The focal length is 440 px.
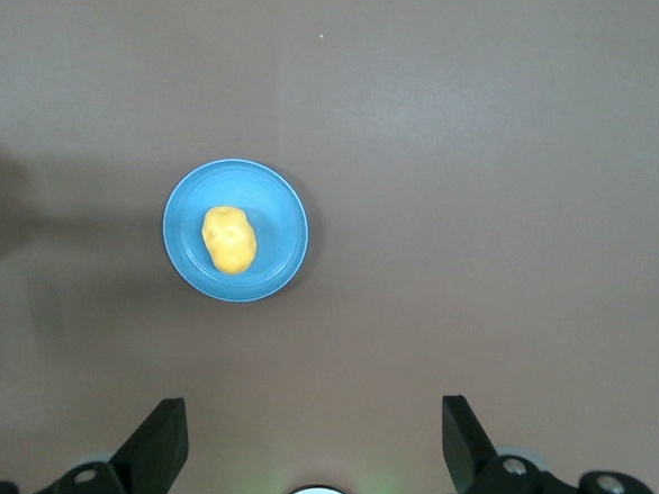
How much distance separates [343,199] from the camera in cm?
60.8

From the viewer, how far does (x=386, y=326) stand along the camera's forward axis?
64.4 cm

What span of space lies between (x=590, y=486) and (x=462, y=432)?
3.5 cm

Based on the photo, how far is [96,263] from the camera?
63.5 cm

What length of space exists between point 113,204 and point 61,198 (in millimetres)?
73

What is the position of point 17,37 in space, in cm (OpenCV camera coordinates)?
(-40.6, -27.3, 57.5)

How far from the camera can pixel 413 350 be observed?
651 mm

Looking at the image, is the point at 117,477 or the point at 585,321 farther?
the point at 585,321

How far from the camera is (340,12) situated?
1.837ft

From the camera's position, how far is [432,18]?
0.56 meters

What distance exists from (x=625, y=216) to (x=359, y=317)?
409 millimetres

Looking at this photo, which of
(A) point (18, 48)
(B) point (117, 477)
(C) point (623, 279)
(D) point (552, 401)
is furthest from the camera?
(D) point (552, 401)

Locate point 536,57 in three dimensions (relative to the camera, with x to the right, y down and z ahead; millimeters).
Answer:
(275, -251, 564)

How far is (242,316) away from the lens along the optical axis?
0.65 m

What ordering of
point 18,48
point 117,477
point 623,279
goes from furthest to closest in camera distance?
point 623,279, point 18,48, point 117,477

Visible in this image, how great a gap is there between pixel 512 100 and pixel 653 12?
20.9 centimetres

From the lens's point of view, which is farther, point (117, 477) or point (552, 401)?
point (552, 401)

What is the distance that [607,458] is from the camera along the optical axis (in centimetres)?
68.0

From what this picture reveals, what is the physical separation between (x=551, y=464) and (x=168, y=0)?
2.898 feet

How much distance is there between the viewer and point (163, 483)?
13.1cm

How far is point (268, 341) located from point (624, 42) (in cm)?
64.1

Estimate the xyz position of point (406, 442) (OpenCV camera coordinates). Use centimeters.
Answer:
(12.2, 31.0, 68.3)
